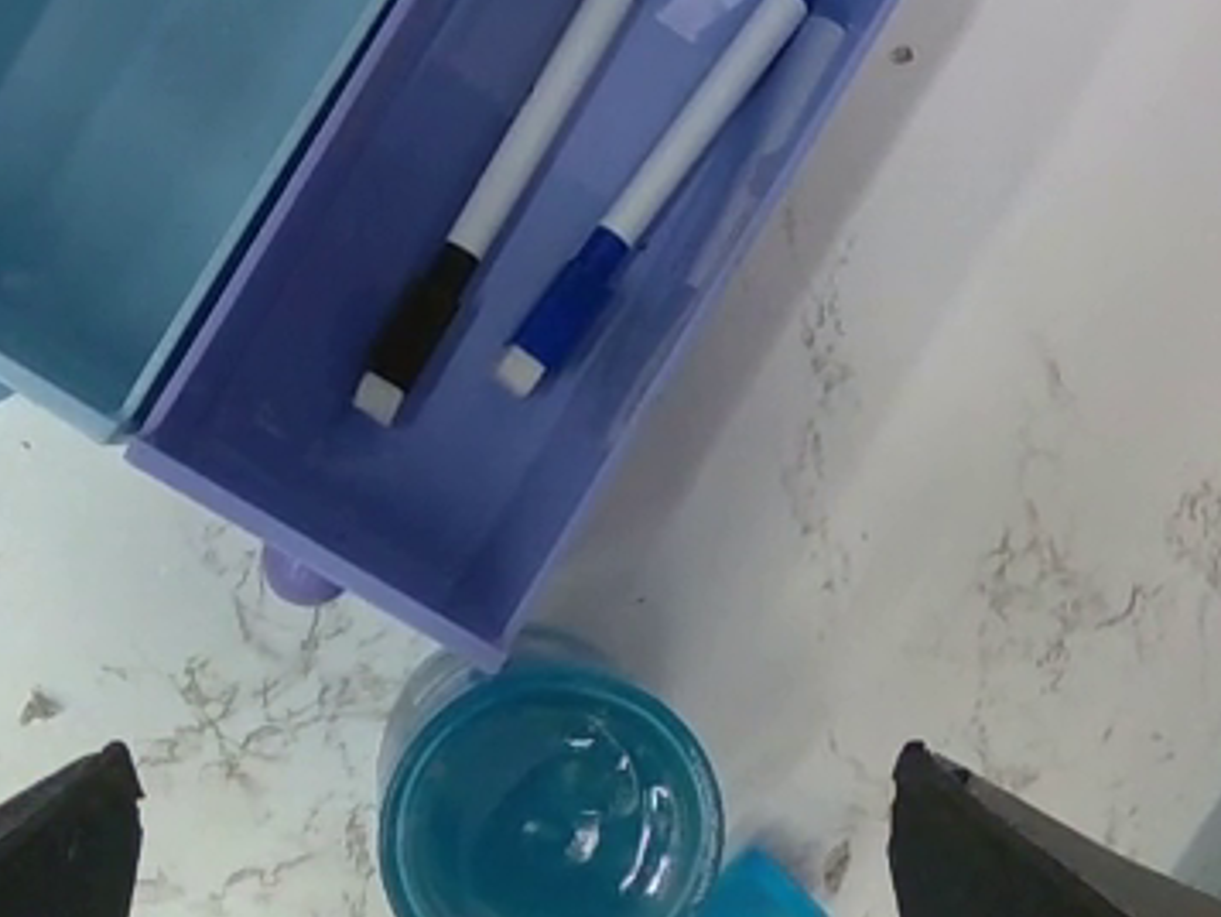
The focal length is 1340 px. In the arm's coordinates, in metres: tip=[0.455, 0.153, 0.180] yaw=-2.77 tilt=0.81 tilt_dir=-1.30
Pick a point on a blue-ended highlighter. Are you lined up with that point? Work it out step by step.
Blue-ended highlighter: pixel (576, 299)
Spot straight below the gripper: (459, 683)
Gap right in the image ≈ 0.029 m
Gap up in the image ≈ 0.078 m
Image right, in the arm's axes = (cos(yaw), sin(yaw)) = (cos(-2.77), sin(-2.77)) = (-0.932, -0.363)
Image up, in the arm's axes = (-sin(yaw), cos(yaw)) = (0.363, -0.932)
Move = gap right × image right + gap up × image up = 0.029 × (-0.932, -0.363) + 0.078 × (0.363, -0.932) = (0.001, -0.083) m
New position = tip + move = (0.455, 0.153) + (0.001, -0.083) = (0.456, 0.070) m
Length of the move = √(0.001² + (-0.083)²) = 0.083 m
Lined up (within 0.02 m)? 0.083 ≥ 0.02, so no
